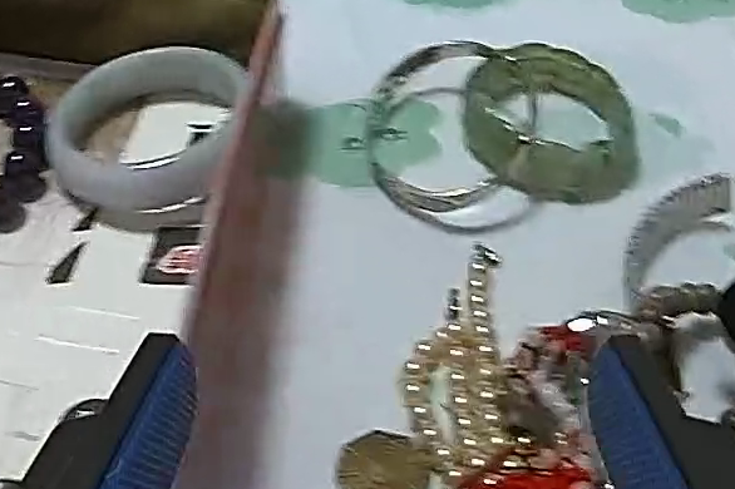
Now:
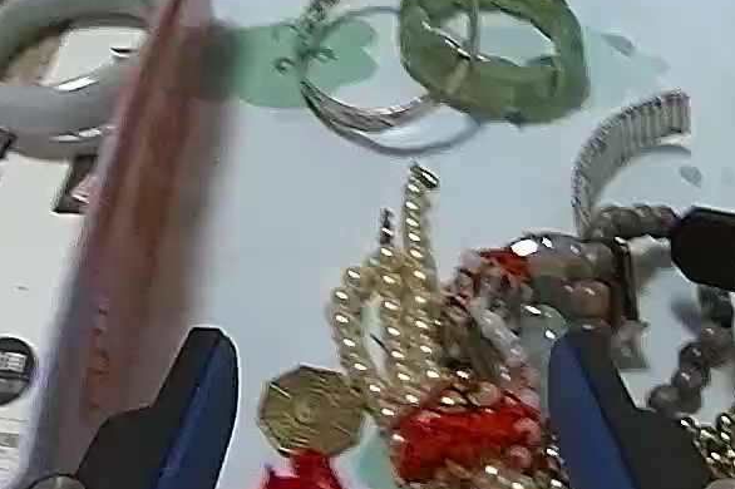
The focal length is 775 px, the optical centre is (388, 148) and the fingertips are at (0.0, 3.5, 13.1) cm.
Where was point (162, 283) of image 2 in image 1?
[245, 352]
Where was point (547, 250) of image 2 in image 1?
[601, 327]
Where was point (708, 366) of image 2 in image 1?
out of view
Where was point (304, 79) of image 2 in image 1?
[373, 159]
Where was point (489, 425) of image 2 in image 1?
[547, 486]
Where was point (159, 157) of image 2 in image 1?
[242, 235]
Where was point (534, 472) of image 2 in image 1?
out of view
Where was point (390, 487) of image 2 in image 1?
out of view
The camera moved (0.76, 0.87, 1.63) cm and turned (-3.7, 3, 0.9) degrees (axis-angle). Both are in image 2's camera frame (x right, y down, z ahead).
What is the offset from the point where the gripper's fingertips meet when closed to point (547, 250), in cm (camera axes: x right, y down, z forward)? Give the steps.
Same point in image 1: (601, 327)
Lens distortion: too large to triangulate
Estimated depth ≈ 17.0 cm
Right of the camera = (x - centre x) * depth / focal length = (547 - 388) * 17.0 / 775 = 3.5 cm
Down from the camera = (y - centre y) * depth / focal length = (250 - 148) * 17.0 / 775 = 2.2 cm
From the fingertips = (right, down, depth) - fingertips = (3.5, 2.2, 17.0) - (0.0, 3.5, 13.1) = (3.5, -1.3, 3.9) cm
Would closing now pinch that exact spot? no
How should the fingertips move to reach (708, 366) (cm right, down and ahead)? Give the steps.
Same point in image 1: out of view, so can't triangulate
Estimated depth ≈ 17.3 cm
Right of the camera ≈ 7.8 cm
Down from the camera ≈ 5.4 cm
From the fingertips = (right, down, depth) - fingertips = (7.8, 5.4, 17.3) - (0.0, 3.5, 13.1) = (7.8, 1.9, 4.2) cm
Would closing now pinch that exact spot? no
